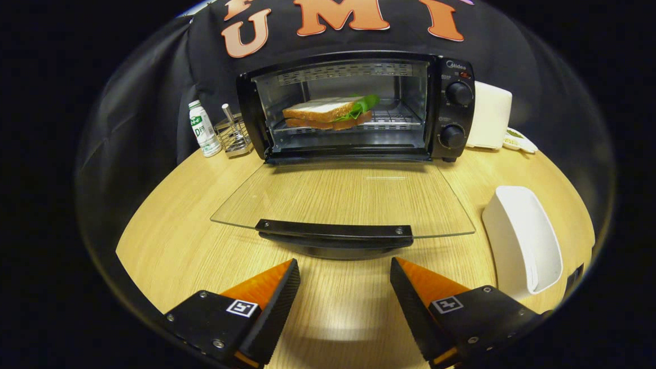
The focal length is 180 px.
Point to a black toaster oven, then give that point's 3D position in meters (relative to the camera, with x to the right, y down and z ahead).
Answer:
[452, 110], at (0.156, -0.111, 0.178)

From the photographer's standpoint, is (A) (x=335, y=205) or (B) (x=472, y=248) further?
(A) (x=335, y=205)

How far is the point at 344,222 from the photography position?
0.200m

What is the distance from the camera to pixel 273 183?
270 mm

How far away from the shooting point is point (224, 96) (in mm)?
675

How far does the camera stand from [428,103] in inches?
7.48

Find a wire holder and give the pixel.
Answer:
[234,135]

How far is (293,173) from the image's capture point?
27.9cm

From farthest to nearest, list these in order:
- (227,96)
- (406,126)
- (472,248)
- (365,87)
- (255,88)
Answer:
(227,96), (365,87), (406,126), (255,88), (472,248)

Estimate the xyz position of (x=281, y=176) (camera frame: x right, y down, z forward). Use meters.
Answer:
(-0.072, -0.014, 0.279)

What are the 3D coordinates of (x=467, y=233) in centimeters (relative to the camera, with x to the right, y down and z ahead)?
(15.2, 6.1, 15.3)

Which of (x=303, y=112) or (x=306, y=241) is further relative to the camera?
(x=303, y=112)

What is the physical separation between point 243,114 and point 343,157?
16.9cm

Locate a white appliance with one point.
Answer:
(491, 115)

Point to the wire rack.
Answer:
(390,121)

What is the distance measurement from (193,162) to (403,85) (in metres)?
0.595

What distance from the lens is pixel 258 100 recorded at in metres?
0.230

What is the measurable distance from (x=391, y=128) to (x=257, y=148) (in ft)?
0.695

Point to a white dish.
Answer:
(525,240)

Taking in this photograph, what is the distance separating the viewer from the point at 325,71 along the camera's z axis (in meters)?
0.216

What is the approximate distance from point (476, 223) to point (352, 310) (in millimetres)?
174

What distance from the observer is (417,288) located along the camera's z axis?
0.086m

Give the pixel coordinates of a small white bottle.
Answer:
[203, 128]
